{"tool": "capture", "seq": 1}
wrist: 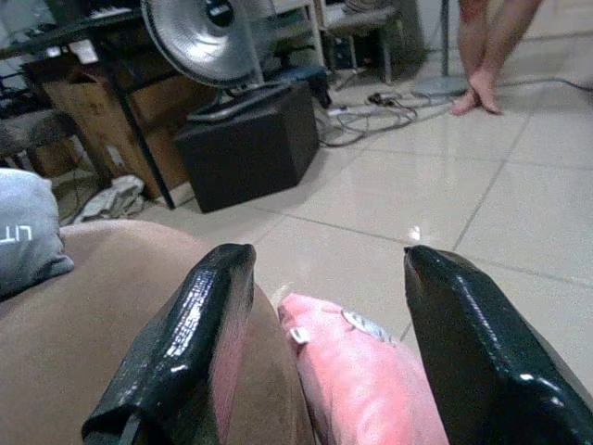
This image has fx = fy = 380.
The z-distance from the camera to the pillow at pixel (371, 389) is 30.9 cm.
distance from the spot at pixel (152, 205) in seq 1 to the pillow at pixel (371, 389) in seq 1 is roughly 129.0 cm
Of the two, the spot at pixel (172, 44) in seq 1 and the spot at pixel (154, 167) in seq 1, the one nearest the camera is the spot at pixel (172, 44) in seq 1.
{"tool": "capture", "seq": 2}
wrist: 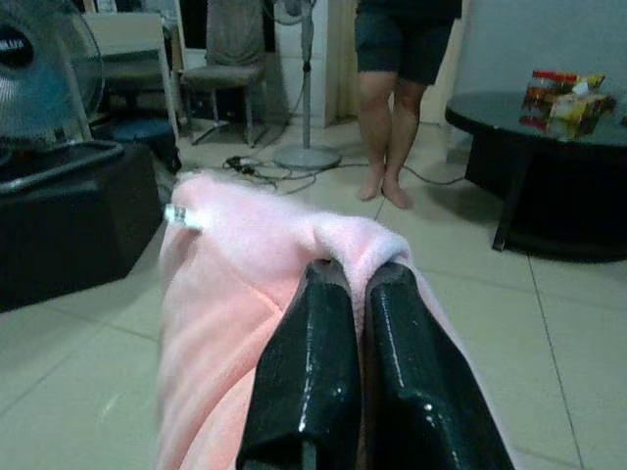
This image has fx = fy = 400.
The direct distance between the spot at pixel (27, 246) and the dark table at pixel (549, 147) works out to 133.4 cm.
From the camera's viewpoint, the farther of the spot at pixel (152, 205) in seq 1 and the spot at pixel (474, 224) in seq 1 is the spot at pixel (152, 205) in seq 1.
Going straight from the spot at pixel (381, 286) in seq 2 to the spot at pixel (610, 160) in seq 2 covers 121.3 cm.
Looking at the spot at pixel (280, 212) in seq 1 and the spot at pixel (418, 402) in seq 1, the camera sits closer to the spot at pixel (418, 402) in seq 1.
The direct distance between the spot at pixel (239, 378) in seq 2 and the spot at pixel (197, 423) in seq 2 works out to 1.7 cm.
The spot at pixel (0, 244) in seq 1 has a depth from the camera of 43.1 cm.
